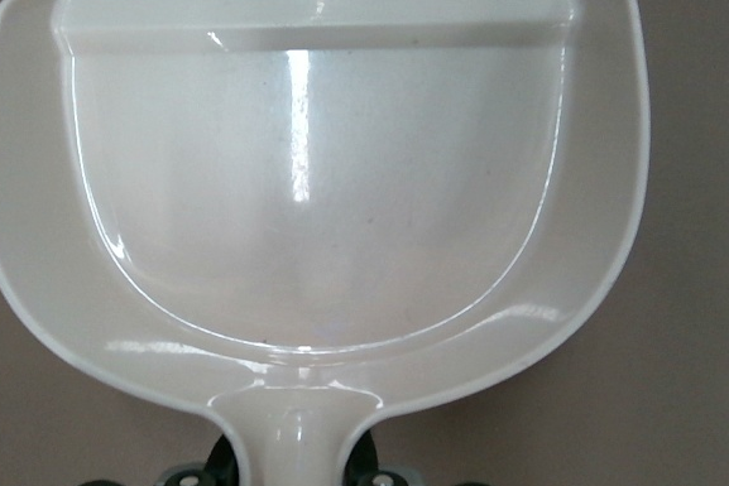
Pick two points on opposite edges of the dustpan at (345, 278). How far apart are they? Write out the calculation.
Actual size ≈ 19.0 cm
Edges: (1, 287), (618, 271)
Apparent size = √((618 − 1)² + (287 − 271)²) = 617 px
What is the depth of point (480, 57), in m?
0.20
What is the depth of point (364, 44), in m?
0.20
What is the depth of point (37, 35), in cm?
19.3
